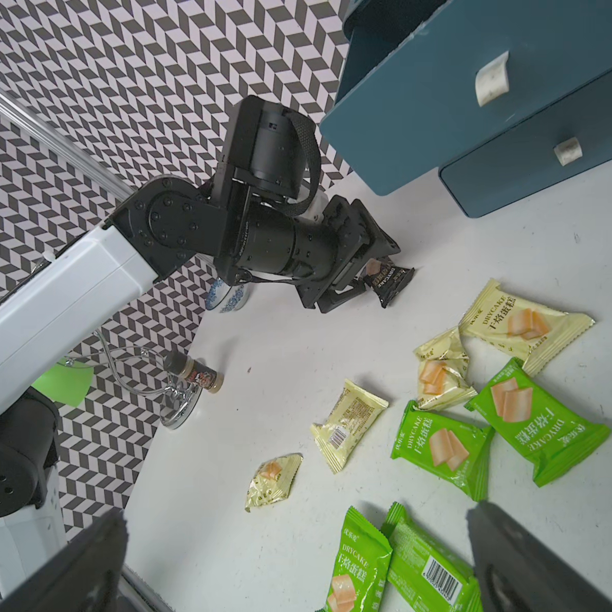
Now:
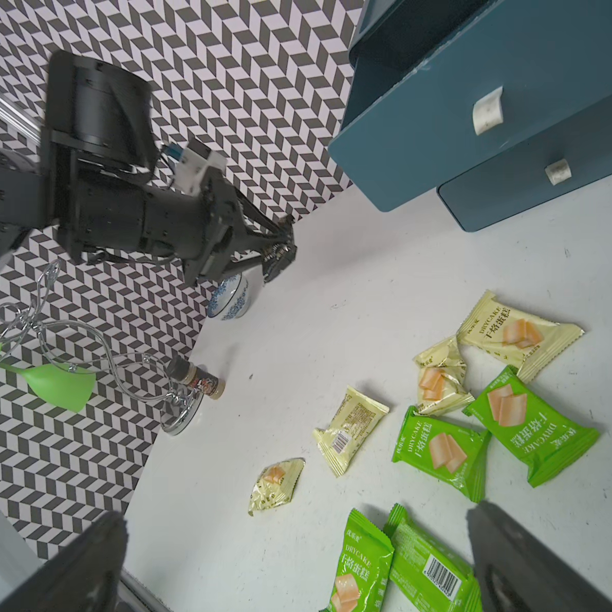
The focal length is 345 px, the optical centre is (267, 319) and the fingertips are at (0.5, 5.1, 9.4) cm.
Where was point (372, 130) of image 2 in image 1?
[367, 103]
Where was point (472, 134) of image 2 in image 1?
[475, 106]
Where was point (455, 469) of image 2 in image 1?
[456, 467]
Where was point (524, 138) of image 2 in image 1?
[532, 111]
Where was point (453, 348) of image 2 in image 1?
[455, 339]
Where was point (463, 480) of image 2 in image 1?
[464, 478]
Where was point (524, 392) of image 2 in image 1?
[530, 386]
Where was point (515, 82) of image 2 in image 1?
[521, 46]
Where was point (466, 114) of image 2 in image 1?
[468, 83]
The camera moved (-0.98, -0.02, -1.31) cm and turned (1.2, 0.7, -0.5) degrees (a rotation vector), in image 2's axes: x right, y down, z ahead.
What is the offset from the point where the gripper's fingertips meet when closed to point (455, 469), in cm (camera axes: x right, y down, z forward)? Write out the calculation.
Match in image 1: (456, 467)
Lens distortion: small
Without the rotation = (456, 467) rotated by (-1.2, -0.7, 0.5) degrees = (451, 476)
Shift in y = 476 - 469 = 7 px, too small to triangulate
Depth ≈ 26.4 cm
Right of the camera ≈ 14.3 cm
Down from the camera ≈ 10.7 cm
From the fingertips = (right, down, depth) - fingertips = (14.3, 10.7, 26.4) - (0.5, 5.1, 9.4) = (13.8, 5.6, 17.0) cm
Between the fingers? no
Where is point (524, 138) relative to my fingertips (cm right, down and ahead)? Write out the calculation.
Match in image 1: (532, 111)
Lens distortion: small
Without the rotation = (532, 111) rotated by (-1.2, -0.7, 0.5) degrees = (524, 125)
Shift in y = 125 - 138 = -13 px
Pixels from centre = 125 - 319 = -194 px
Depth = (focal length · move down - pixels from centre · move ahead) / shift = (345 · (-0.02) - (-194) · (-1.31)) / (-13) = (-6.9 - 254.14) / (-13) = -261.04 / (-13) = 20.1 cm
Right of the camera ≈ 14.9 cm
Down from the camera ≈ -9.9 cm
From the fingertips = (right, down, depth) - fingertips = (14.9, -9.9, 20.1) - (0.5, 5.1, 9.4) = (14.4, -15.0, 10.7) cm
Between the fingers? no
